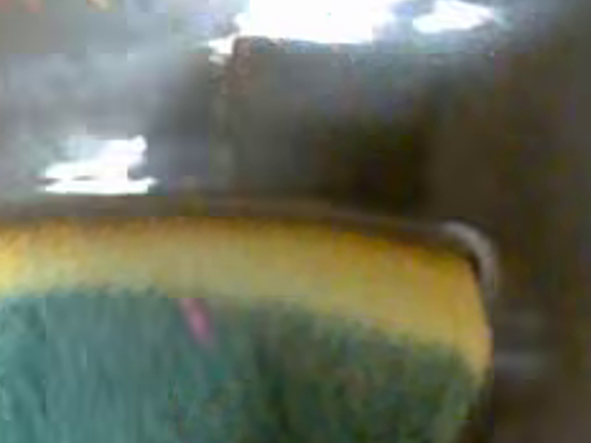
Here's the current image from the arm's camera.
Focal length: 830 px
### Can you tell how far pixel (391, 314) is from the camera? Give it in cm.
about 7.5 cm

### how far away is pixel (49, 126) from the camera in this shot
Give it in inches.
about 3.5 in

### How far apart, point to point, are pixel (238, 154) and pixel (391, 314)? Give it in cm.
about 2.6 cm

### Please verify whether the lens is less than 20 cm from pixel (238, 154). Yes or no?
yes

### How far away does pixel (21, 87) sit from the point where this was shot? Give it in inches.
about 3.5 in

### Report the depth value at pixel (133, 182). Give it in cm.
about 8.9 cm

